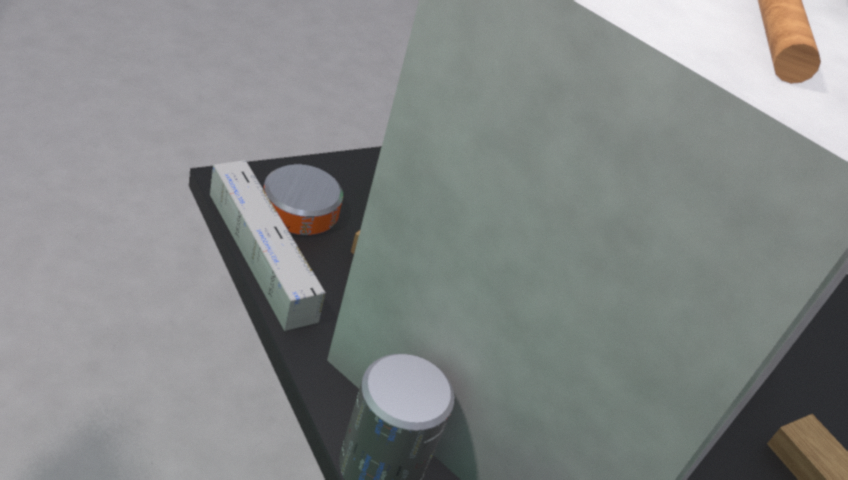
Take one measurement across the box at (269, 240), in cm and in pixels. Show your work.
Real span ~ 5.1 cm
Edges: (244, 255), (287, 231)
Span in the image = sqrt((287 - 244)**2 + (255 - 231)**2) = 49 px
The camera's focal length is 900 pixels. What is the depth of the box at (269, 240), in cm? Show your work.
Depth = focal length * real span / span in the image = 900 * 5.1 / 49 = 93.7 cm
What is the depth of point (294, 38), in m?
2.667
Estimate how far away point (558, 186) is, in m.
0.586
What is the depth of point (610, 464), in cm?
65.5
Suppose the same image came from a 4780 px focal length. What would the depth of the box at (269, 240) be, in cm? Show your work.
Depth = focal length * real span / span in the image = 4780 * 5.1 / 49 = 497.5 cm
